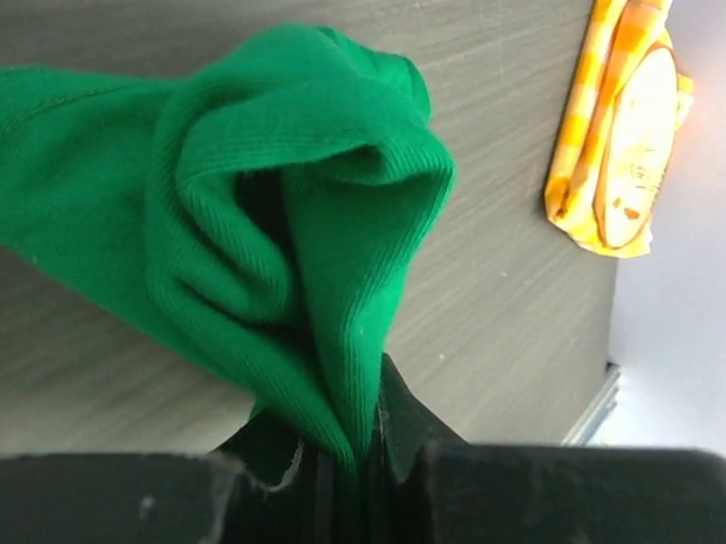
deeper of the spot at 120,231 and the spot at 693,430	spot at 693,430
the spot at 627,388-the spot at 33,366 closer to camera	spot at 33,366
the spot at 516,411 depth value (centimeters)	55
